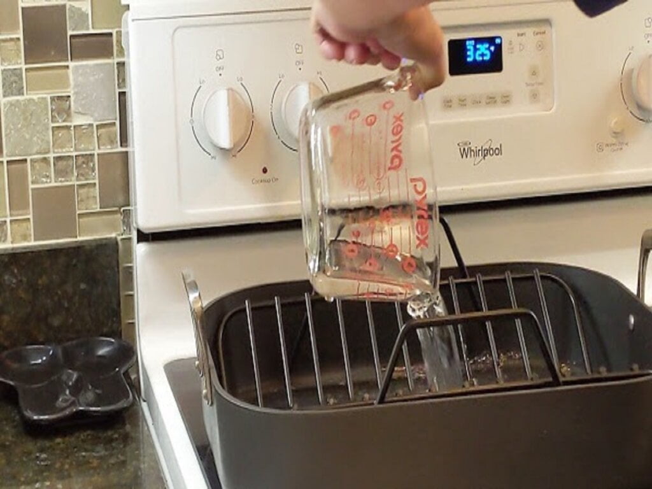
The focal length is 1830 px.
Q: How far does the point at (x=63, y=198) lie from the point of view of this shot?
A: 175.0 cm
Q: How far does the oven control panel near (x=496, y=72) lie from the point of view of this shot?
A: 167.1 cm
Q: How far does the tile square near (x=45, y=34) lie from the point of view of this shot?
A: 170.8 cm
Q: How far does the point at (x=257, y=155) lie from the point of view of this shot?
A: 163.5 cm
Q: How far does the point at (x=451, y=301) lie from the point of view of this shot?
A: 164.8 cm
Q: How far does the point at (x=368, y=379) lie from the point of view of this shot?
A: 165.1 cm
